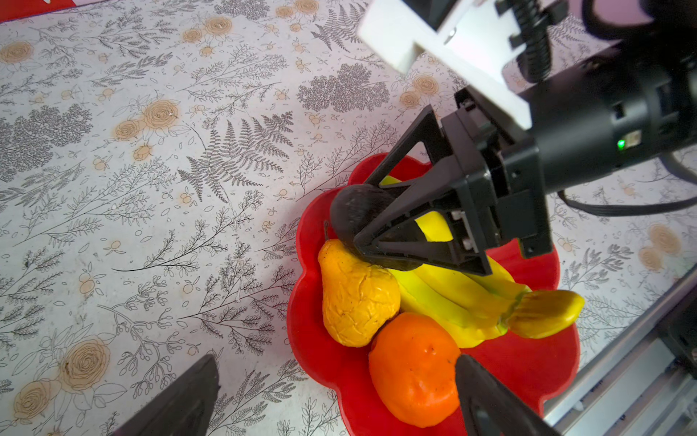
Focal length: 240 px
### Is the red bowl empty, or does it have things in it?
It has fruit in it

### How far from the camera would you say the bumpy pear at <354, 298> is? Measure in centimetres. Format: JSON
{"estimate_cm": 18.2}

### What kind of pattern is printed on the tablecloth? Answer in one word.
Floral

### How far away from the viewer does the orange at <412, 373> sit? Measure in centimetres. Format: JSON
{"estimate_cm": 16.4}

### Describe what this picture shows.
A black robot gripper reaches into a red scalloped bowl of fruit on a table covered with a flower-and-leaf patterned cloth, closing around a dark, rounded item.

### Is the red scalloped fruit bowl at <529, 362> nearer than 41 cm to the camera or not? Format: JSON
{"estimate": true}

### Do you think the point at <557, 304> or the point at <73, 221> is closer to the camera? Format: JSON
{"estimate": "point at <557, 304>"}

